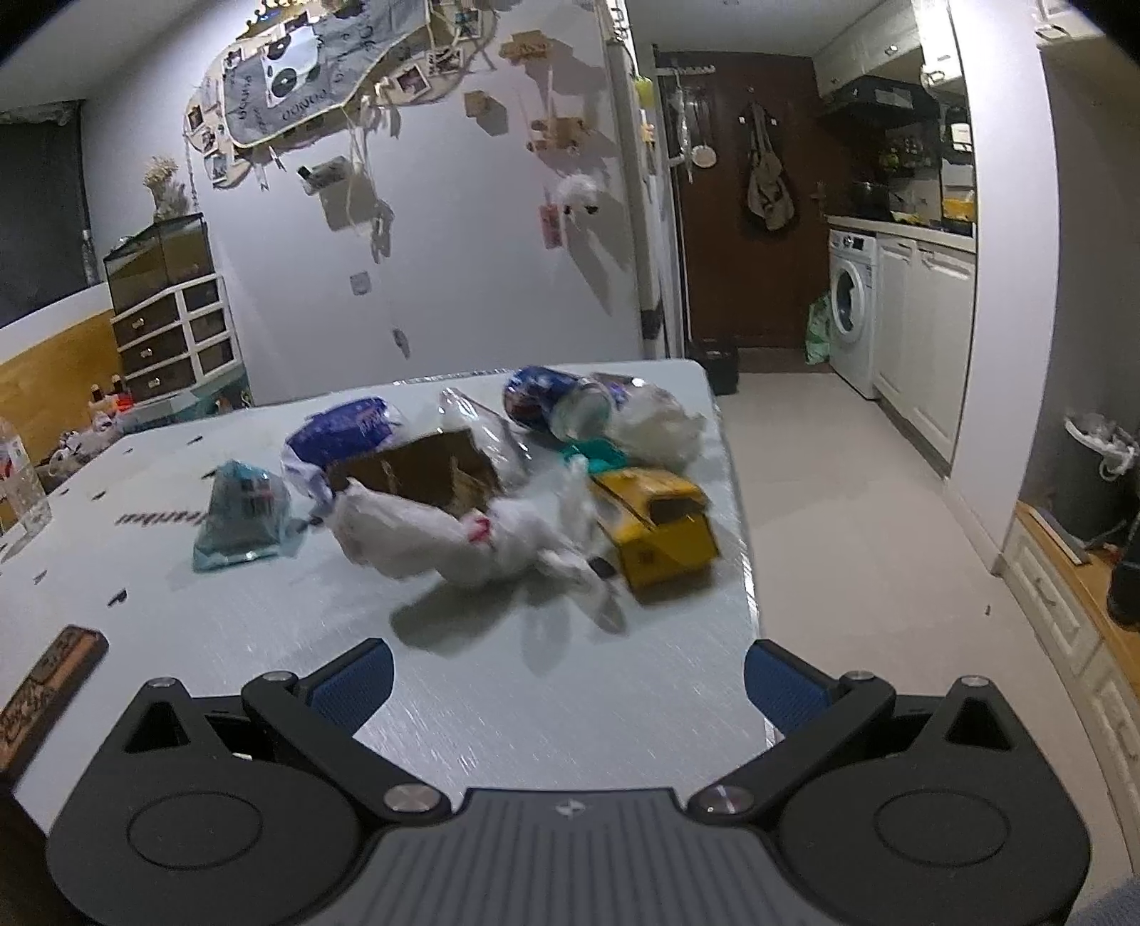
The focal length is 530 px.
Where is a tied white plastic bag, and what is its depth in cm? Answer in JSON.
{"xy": [393, 535], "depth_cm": 27.7}
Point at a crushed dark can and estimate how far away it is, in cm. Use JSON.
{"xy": [568, 407], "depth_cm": 42.3}
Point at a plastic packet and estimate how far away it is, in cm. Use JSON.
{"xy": [247, 518], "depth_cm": 38.0}
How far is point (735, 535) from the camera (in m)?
0.325
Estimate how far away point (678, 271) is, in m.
2.693
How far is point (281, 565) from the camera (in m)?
0.369
